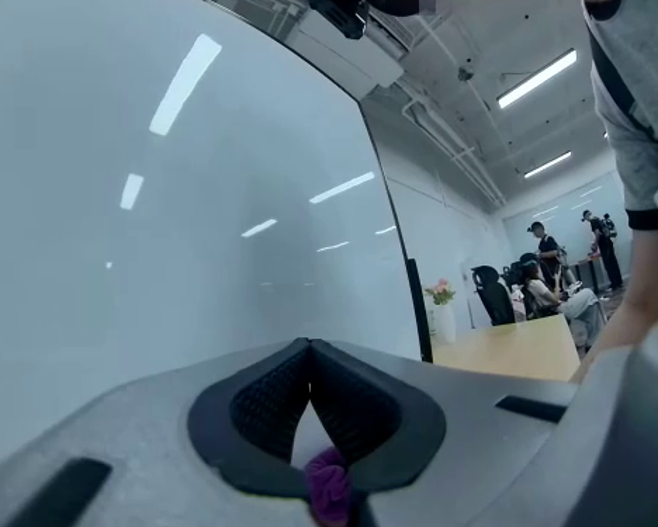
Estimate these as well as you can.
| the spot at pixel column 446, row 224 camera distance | 2603 mm |
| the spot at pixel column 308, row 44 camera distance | 1134 mm |
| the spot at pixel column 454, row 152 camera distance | 2554 mm |
